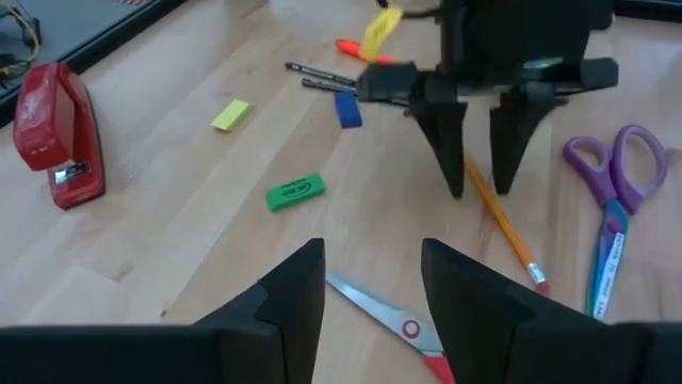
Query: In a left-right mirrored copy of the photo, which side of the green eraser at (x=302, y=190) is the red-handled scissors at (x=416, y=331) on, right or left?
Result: Left
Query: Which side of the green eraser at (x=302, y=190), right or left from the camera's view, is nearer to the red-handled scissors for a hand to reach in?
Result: Right
